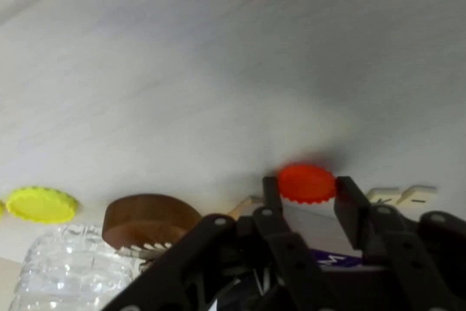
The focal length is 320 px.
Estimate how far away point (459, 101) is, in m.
0.139
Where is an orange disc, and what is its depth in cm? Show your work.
Location: (304, 180)
Endpoints: (278, 184), (335, 184)
Size in pixels = 335 − 278 = 57 px
Physical size ≈ 2.9 cm
Depth = focal length × physical size / size in pixels = 320 × 2.9 / 57 = 16.3 cm
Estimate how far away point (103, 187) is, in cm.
17.1
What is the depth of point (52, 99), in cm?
12.1
